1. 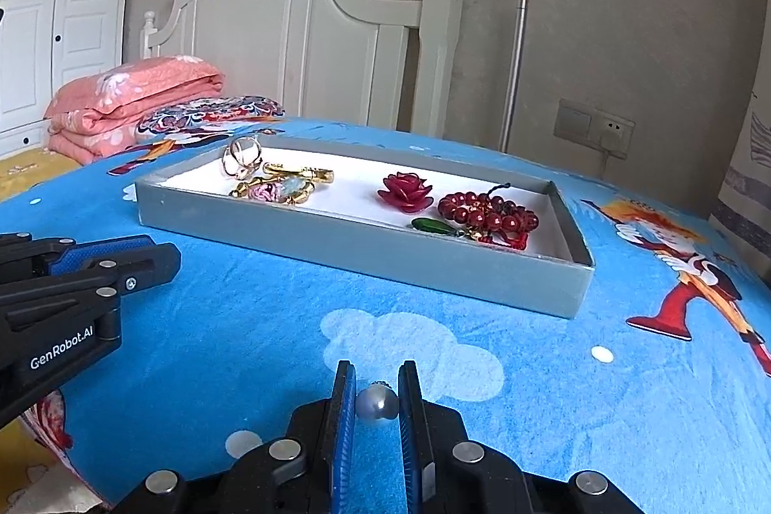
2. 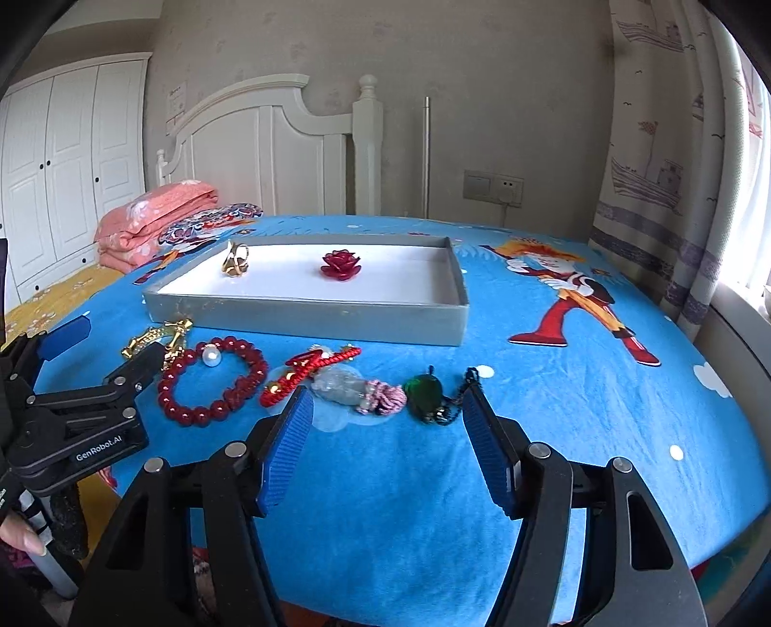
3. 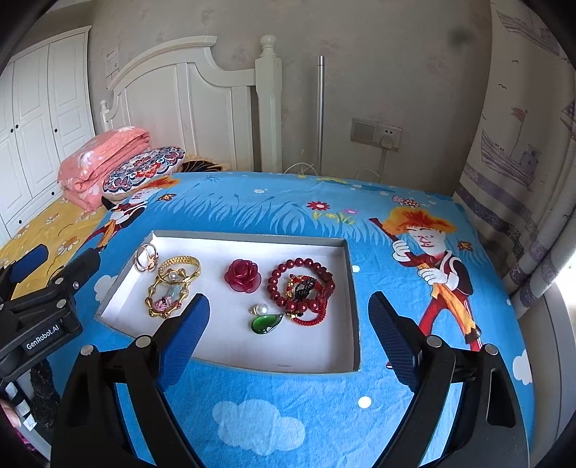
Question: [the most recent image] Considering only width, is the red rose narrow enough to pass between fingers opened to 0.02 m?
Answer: no

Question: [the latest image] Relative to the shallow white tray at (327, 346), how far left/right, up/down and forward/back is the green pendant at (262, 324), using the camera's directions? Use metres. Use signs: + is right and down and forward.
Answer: -0.07, -0.02, 0.01

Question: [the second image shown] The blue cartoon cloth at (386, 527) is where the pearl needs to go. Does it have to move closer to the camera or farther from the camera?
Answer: closer

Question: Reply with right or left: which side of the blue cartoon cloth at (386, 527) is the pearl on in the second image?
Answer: left

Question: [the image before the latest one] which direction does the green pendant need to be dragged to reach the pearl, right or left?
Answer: left

